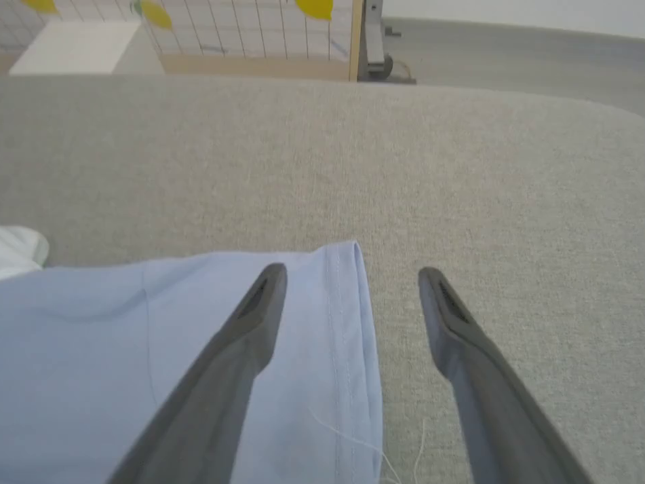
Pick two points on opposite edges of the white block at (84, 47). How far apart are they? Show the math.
Physical span ≈ 24.6 cm
Opposite edges: (27, 48), (152, 47)
Apparent span = √((152 - 27)² + (48 - 47)²) = 125 px
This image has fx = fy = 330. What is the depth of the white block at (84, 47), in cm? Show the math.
Depth = focal length × physical span / apparent span = 330 × 24.6 / 125 = 64.9 cm
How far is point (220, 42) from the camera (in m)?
0.728
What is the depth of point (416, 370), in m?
0.174
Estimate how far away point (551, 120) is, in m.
0.285
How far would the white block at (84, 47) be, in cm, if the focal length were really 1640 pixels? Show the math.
Depth = focal length × physical span / apparent span = 1640 × 24.6 / 125 = 322.8 cm
